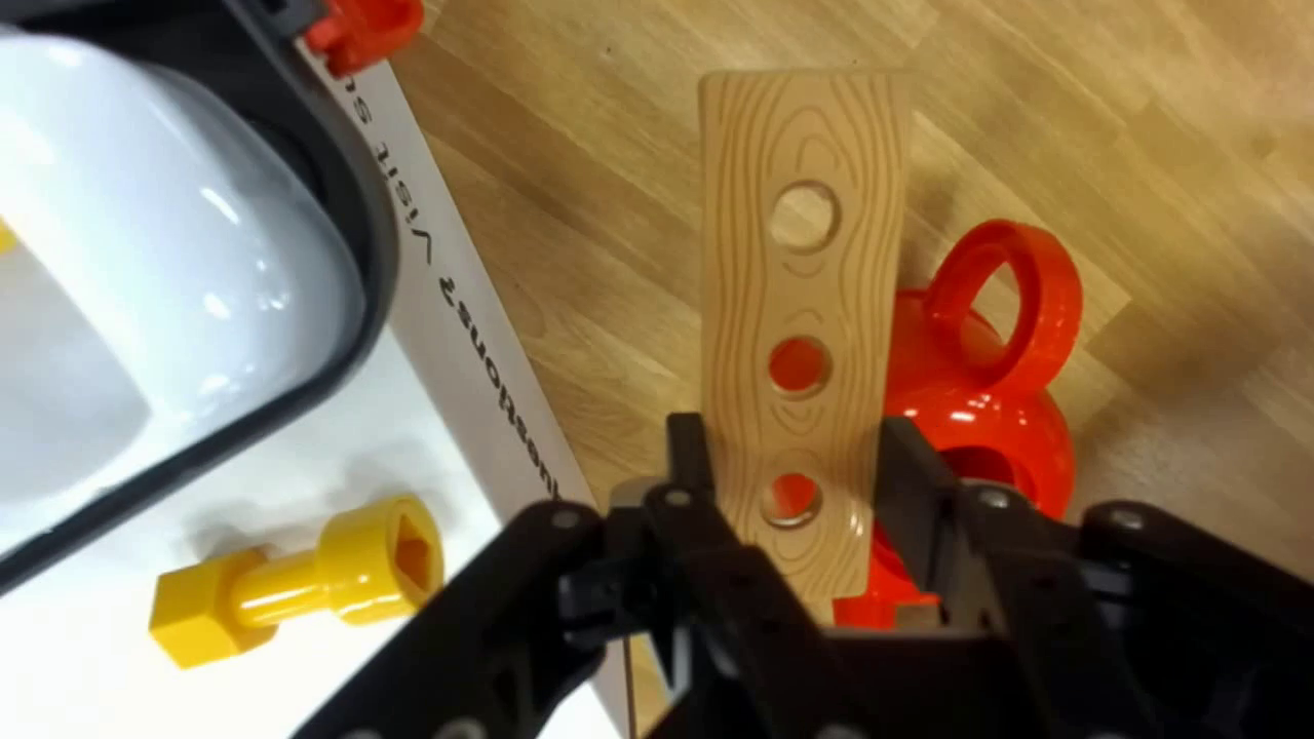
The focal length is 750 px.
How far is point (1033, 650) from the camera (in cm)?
8.4
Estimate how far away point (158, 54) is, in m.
0.128
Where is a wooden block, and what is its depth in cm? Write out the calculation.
Position in the image: (805, 129)
Opposite edges: (703, 337), (888, 337)
Size in pixels = 888 - 703 = 185 px
Real size ~ 3.7 cm
Depth = focal length * real size / size in pixels = 750 * 3.7 / 185 = 15.0 cm
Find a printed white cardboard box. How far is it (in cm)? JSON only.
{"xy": [439, 429], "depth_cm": 19.5}
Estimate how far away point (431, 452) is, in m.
0.198
